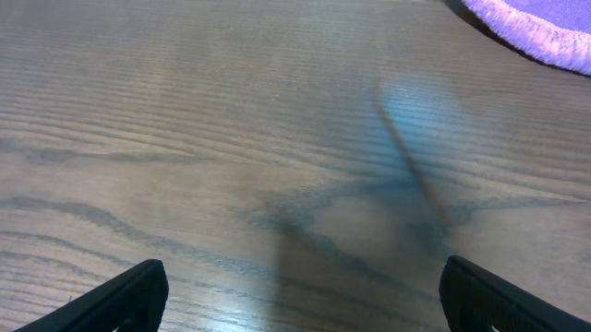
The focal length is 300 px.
In the tool frame, the purple cloth at pixel (545, 26) is offset from the fingertips by 20 cm to the right, 7 cm up and 20 cm forward.
